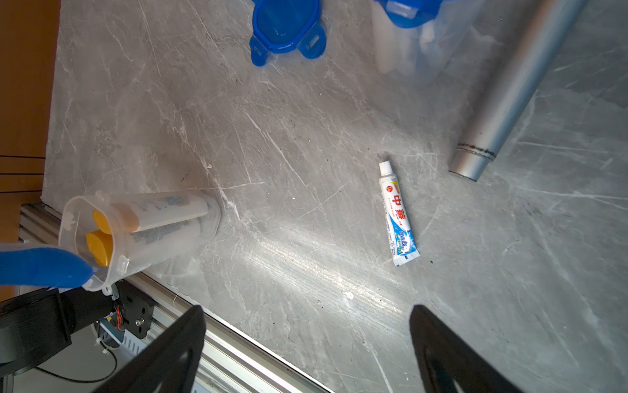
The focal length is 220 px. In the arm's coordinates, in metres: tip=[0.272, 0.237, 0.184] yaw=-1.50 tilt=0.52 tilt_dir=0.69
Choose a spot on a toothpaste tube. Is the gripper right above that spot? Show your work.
Toothpaste tube: pixel (404, 250)
Where the gripper would land: (355, 230)
Error right in the image ≈ 0.053 m
Error up in the image ≈ -0.013 m
Image right, in the arm's axes = (cos(yaw), sin(yaw)) = (cos(-1.50), sin(-1.50)) = (0.071, -0.997)
Image up, in the arm's axes = (-sin(yaw), cos(yaw)) = (0.997, 0.071)
Move = error right · image right + error up · image up = 0.053 · (0.071, -0.997) + (-0.013) · (0.997, 0.071) = (-0.009, -0.054) m
Target = tip + move = (0.272, 0.237) + (-0.009, -0.054) = (0.263, 0.183) m
Distance to move = √((-0.009)² + (-0.054)²) = 0.055 m
Lined up (within 0.02 m)? 0.055 ≥ 0.02, so no
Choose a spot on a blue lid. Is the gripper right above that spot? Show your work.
Blue lid: pixel (286, 28)
Where the gripper would land: (355, 230)
Error right in the image ≈ -0.080 m
Error up in the image ≈ 0.222 m
Image right, in the arm's axes = (cos(yaw), sin(yaw)) = (cos(-1.50), sin(-1.50)) = (0.071, -0.997)
Image up, in the arm's axes = (-sin(yaw), cos(yaw)) = (0.997, 0.071)
Move = error right · image right + error up · image up = -0.080 · (0.071, -0.997) + 0.222 · (0.997, 0.071) = (0.216, 0.096) m
Target = tip + move = (0.272, 0.237) + (0.216, 0.096) = (0.488, 0.333) m
Distance to move = √(0.216² + 0.096²) = 0.236 m
Lined up (within 0.02 m)? 0.236 ≥ 0.02, so no
